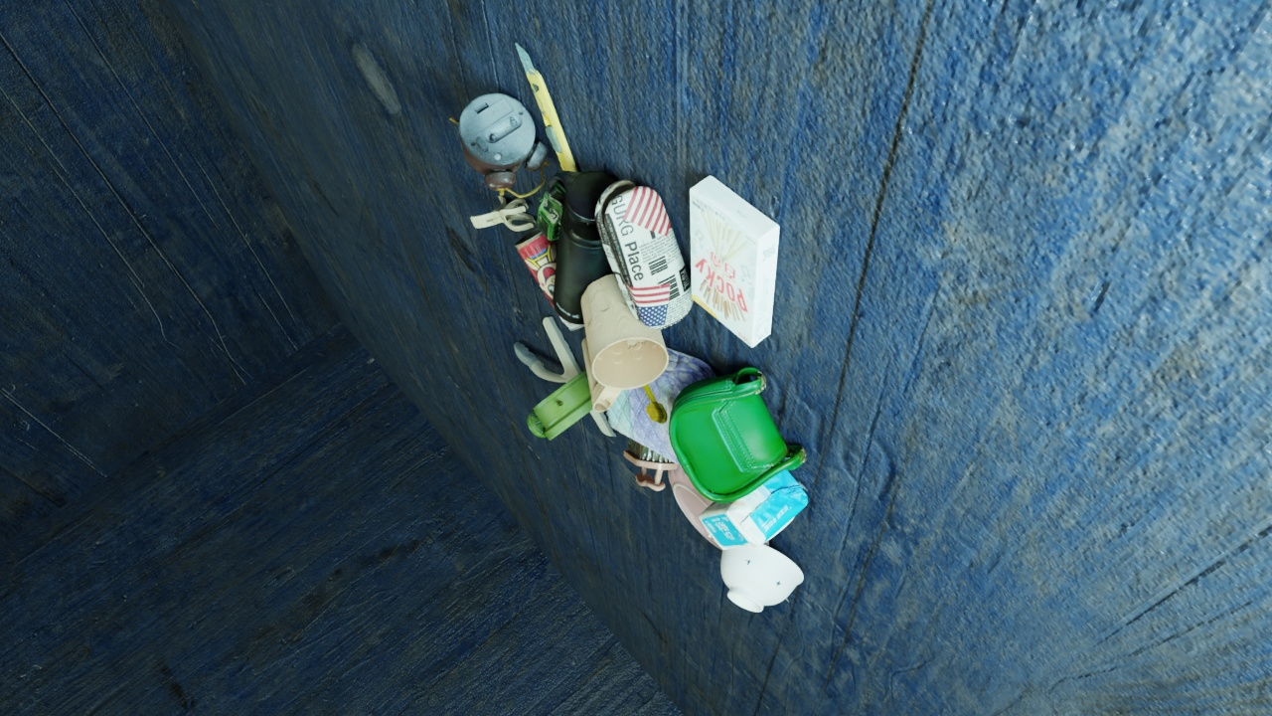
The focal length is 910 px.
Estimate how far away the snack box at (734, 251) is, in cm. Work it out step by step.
Edges: (708, 176), (753, 347)
Real size across the line of sight ~ 15.9 cm
Size in the image = sqrt((753 - 708)**2 + (347 - 176)**2) = 177 px
Depth = focal length * real size / size in the image = 910 * 15.9 / 177 = 81.7 cm
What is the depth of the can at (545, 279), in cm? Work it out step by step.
Edges: (527, 236), (583, 326)
Real size across the line of sight ~ 13.5 cm
Size in the image = sqrt((583 - 527)**2 + (326 - 236)**2) = 106 px
Depth = focal length * real size / size in the image = 910 * 13.5 / 106 = 115.9 cm
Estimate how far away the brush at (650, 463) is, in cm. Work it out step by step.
Edges: (628, 441), (677, 468)
Real size across the line of sight ~ 7.7 cm
Size in the image = sqrt((677 - 628)**2 + (468 - 441)**2) = 56 px
Depth = focal length * real size / size in the image = 910 * 7.7 / 56 = 125.1 cm
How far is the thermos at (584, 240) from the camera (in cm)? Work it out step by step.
Edges: (588, 171), (578, 329)
Real size across the line of sight ~ 17.9 cm
Size in the image = sqrt((588 - 578)**2 + (329 - 171)**2) = 158 px
Depth = focal length * real size / size in the image = 910 * 17.9 / 158 = 103.1 cm
